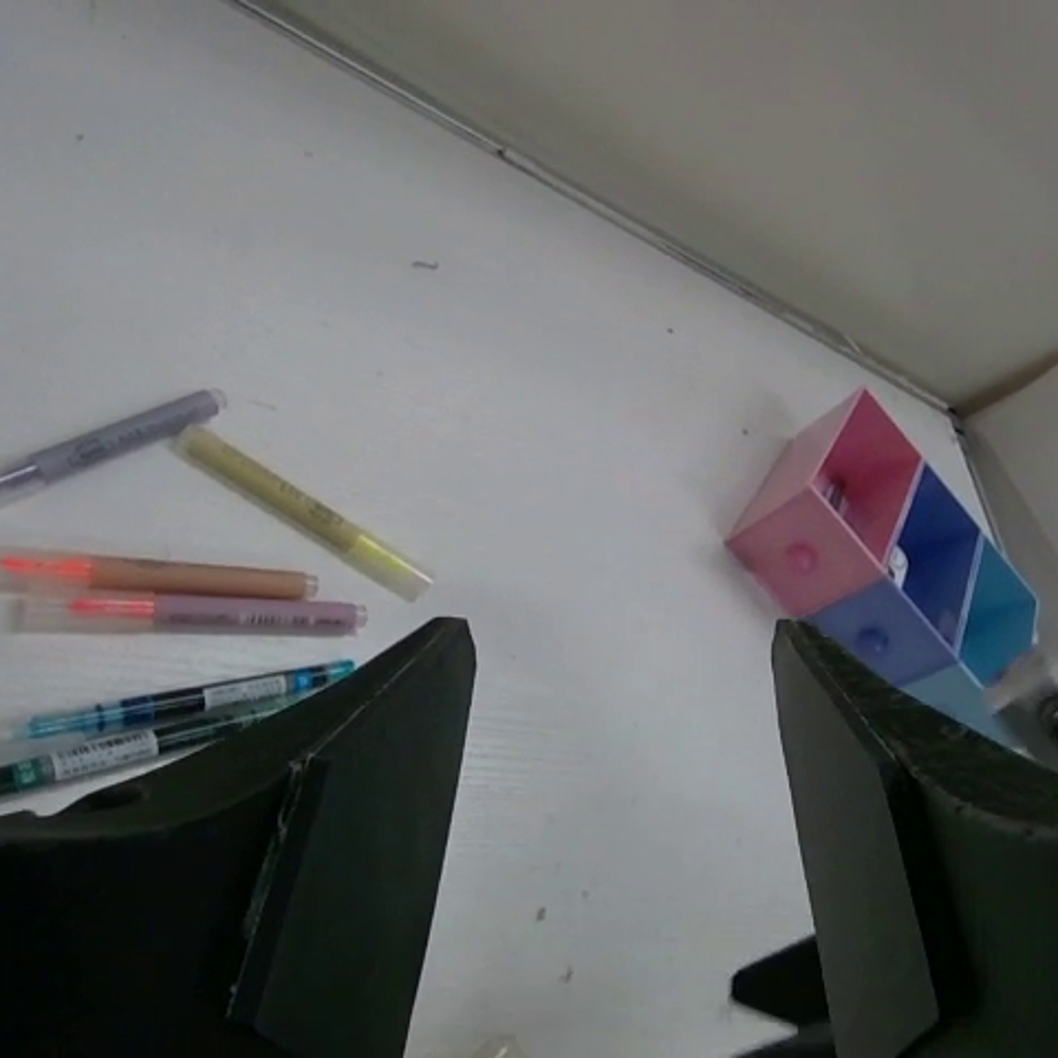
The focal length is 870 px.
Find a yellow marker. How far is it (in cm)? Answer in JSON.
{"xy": [362, 549], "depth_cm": 37.6}
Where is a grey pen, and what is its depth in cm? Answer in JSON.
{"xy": [42, 468], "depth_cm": 30.4}
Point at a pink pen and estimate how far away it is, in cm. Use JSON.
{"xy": [98, 611], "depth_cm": 29.6}
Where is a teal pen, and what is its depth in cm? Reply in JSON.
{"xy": [115, 750], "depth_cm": 27.8}
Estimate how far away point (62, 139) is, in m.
0.379
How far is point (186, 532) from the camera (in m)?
0.335
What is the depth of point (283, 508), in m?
0.362
